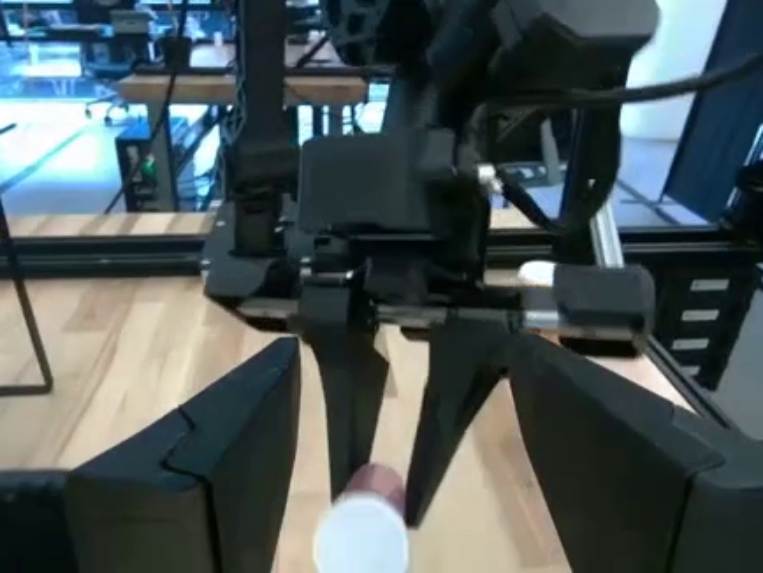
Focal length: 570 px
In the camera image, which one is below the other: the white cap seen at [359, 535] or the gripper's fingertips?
the white cap seen at [359, 535]
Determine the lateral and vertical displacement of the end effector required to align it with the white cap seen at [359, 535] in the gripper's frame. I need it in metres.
0.008 left, 0.067 down
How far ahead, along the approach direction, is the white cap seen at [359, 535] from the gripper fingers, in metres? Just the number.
0.023
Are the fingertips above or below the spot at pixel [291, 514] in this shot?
above
